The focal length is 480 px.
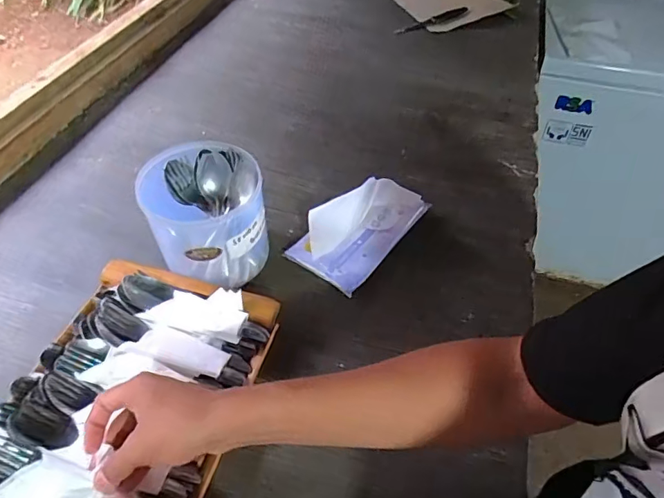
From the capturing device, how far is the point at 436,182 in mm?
773

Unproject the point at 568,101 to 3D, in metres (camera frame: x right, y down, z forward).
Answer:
(0.658, -0.410, 1.289)

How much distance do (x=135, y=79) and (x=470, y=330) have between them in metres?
0.814

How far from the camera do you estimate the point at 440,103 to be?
90.6 centimetres

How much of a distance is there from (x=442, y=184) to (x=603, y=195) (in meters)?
0.978

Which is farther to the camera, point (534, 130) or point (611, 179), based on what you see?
point (611, 179)

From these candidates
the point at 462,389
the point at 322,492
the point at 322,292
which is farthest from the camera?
the point at 322,292

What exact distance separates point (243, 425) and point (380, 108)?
0.680 m

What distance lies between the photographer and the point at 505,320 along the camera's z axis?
0.594 m

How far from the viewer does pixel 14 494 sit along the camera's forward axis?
0.407m

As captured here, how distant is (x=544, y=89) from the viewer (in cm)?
127.6

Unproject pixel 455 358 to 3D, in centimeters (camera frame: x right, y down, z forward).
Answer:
(10.2, 9.0, 39.6)

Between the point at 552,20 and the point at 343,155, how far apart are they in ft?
3.254

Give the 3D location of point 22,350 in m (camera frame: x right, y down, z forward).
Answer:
(-0.358, 0.117, 0.582)

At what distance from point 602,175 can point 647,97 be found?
258 mm

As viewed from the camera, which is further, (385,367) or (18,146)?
(18,146)

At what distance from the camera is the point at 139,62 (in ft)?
3.242

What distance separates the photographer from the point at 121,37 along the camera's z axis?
0.955 metres

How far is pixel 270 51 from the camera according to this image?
3.490 ft

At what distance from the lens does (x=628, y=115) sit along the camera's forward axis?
128.4cm

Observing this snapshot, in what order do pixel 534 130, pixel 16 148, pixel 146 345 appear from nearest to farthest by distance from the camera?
pixel 146 345 < pixel 16 148 < pixel 534 130

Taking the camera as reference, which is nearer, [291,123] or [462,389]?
[462,389]

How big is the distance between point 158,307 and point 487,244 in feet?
1.438
